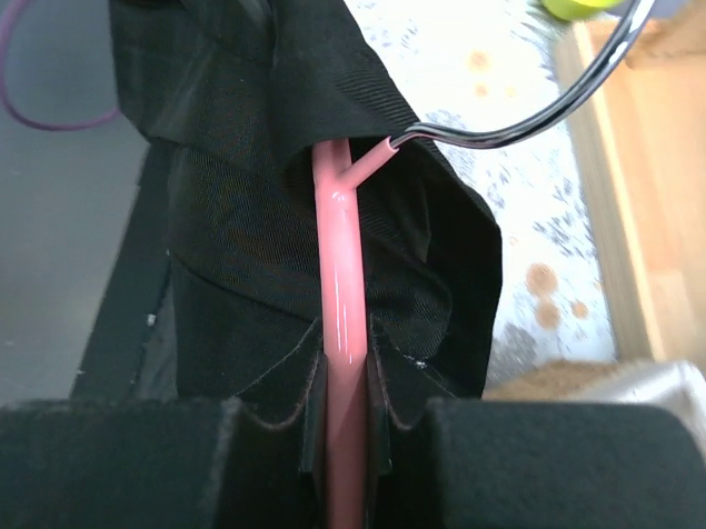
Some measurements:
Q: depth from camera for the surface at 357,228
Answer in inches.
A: I'd estimate 4.6 inches.
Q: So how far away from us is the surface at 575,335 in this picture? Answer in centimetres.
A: Depth: 47.9 centimetres.
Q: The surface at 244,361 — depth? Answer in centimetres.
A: Around 17.6 centimetres.
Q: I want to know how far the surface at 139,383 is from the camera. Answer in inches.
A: Looks like 17.1 inches.
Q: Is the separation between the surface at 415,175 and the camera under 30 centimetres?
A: yes
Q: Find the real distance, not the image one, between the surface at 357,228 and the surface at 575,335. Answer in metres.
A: 0.446 metres or so.
